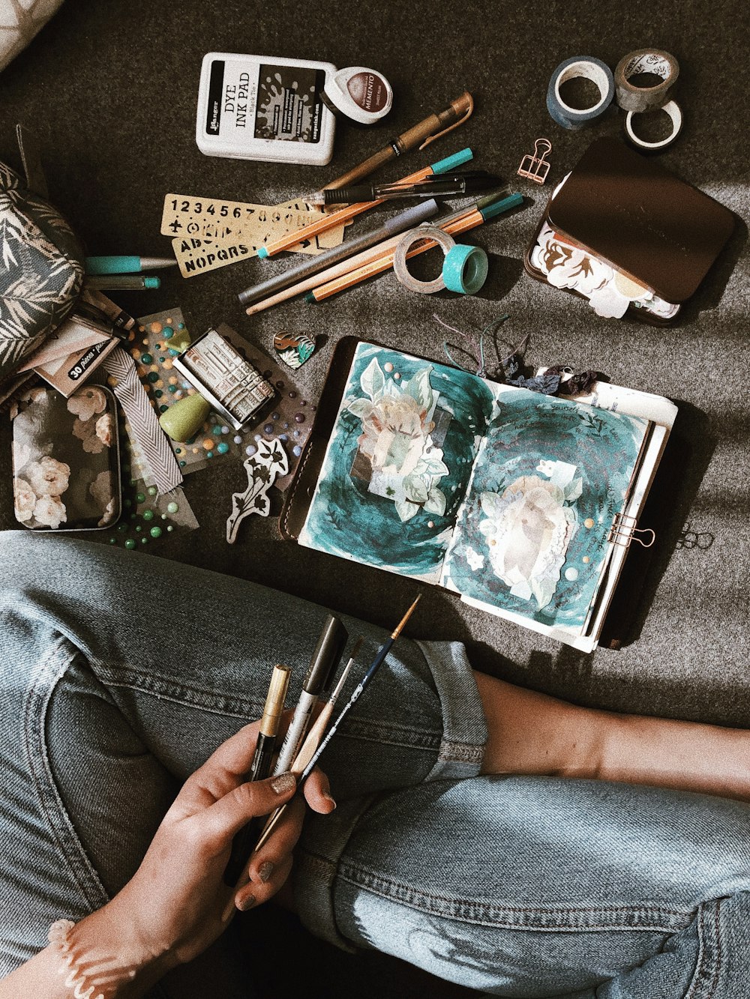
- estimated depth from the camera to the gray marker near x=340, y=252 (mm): 586
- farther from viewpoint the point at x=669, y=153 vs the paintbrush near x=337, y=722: point at x=669, y=153
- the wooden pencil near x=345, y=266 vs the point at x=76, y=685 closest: point at x=76, y=685
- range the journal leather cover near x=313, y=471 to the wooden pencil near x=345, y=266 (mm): 126
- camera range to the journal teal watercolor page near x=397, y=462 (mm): 572
